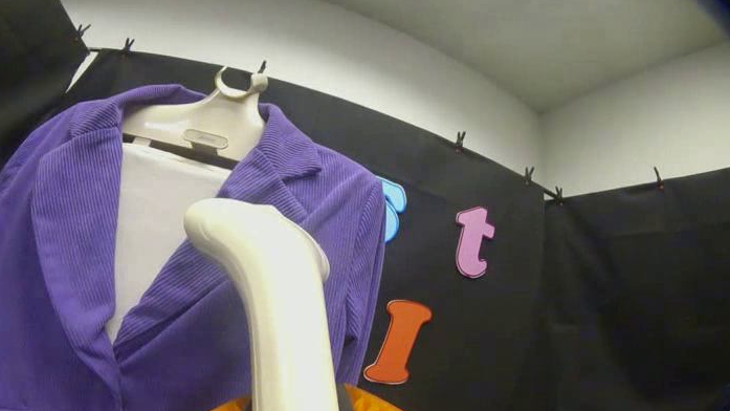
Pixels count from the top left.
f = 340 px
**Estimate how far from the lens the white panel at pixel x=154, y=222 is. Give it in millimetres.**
257mm.

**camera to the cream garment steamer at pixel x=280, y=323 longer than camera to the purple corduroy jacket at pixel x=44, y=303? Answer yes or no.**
No.

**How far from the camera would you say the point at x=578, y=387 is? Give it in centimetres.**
94cm.

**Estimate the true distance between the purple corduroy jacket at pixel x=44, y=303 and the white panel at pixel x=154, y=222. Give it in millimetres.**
132mm.

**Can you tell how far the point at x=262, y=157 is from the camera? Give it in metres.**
0.31m.

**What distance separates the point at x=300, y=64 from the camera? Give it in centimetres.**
191cm.

